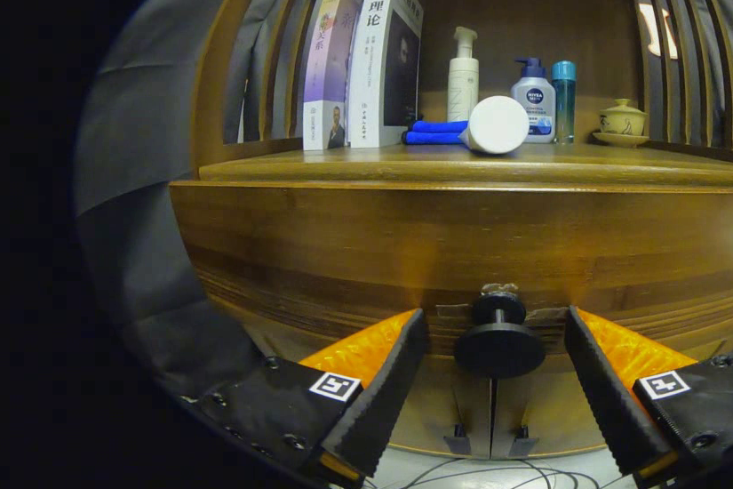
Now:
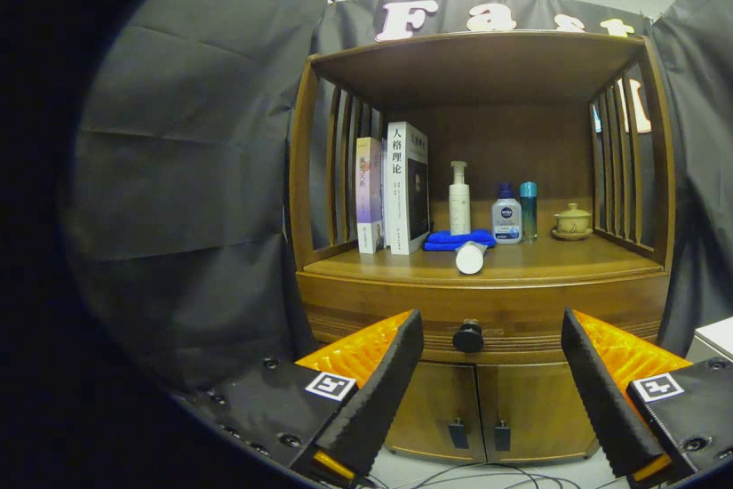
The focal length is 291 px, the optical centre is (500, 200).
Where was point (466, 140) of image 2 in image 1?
[475, 20]
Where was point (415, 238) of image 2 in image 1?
[392, 126]
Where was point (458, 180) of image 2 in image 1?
[463, 53]
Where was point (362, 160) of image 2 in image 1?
[325, 17]
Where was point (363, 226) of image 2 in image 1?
[312, 106]
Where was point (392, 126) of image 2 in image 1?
out of view
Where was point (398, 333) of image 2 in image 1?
on the gripper
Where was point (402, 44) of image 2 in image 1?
out of view
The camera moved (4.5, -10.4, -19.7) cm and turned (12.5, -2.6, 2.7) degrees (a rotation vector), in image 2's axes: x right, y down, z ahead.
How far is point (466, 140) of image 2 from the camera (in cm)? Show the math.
Same point in image 1: (475, 20)
Lens distortion: too large to triangulate
Estimated depth ≈ 71.9 cm
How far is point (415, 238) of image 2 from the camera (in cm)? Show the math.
Same point in image 1: (392, 126)
Lens distortion: too large to triangulate
Estimated depth ≈ 54.1 cm
